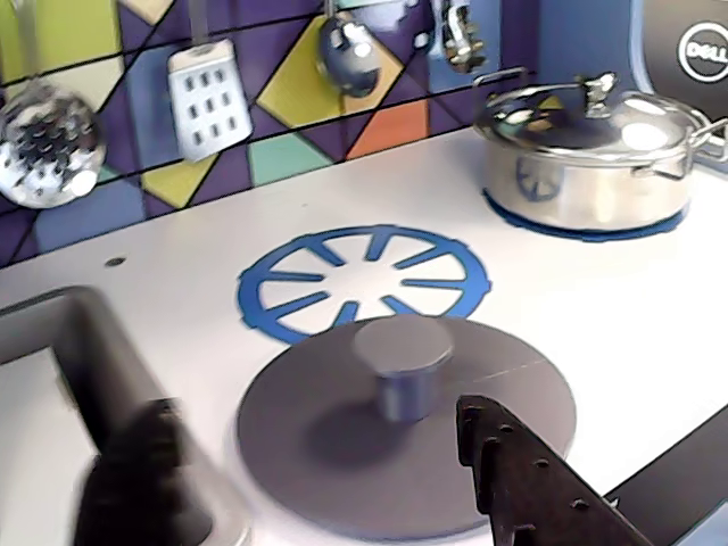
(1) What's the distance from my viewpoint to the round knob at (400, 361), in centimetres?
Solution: Roughly 19.5 centimetres.
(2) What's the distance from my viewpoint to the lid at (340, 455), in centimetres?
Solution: Roughly 19.9 centimetres.
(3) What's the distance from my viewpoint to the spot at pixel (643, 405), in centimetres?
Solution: Roughly 21.6 centimetres.
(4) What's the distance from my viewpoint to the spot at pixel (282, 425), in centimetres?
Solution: Roughly 21.3 centimetres.
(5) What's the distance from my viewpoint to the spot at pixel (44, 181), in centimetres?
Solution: Roughly 31.4 centimetres.
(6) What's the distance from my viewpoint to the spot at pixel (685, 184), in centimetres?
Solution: Roughly 31.2 centimetres.
